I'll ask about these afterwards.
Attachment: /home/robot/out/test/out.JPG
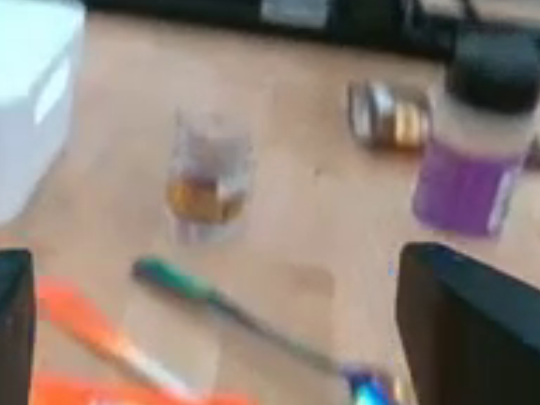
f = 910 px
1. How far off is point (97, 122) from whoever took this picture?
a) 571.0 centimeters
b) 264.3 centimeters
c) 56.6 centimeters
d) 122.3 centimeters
c)
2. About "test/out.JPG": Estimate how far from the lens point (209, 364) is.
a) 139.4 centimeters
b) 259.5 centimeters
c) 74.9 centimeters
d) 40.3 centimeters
d)
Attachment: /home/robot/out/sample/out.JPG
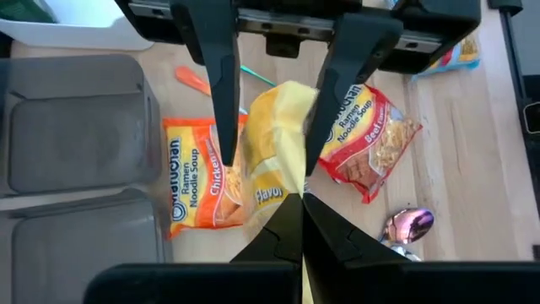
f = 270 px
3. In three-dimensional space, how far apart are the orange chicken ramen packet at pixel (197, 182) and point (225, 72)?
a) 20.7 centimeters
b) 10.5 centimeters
a)
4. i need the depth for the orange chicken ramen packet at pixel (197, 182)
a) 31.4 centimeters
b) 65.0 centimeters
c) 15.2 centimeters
a)
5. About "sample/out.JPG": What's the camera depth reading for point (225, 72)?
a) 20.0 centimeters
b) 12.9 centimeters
b)
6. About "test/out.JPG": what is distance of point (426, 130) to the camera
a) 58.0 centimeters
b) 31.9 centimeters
a)
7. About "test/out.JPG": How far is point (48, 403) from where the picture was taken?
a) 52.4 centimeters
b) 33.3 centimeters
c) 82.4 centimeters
b)
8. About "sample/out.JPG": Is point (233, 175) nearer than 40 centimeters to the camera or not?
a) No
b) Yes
b)
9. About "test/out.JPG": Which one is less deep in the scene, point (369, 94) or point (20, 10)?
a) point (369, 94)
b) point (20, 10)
b)
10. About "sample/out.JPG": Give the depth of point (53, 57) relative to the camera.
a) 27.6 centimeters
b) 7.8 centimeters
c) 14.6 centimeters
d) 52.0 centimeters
a)
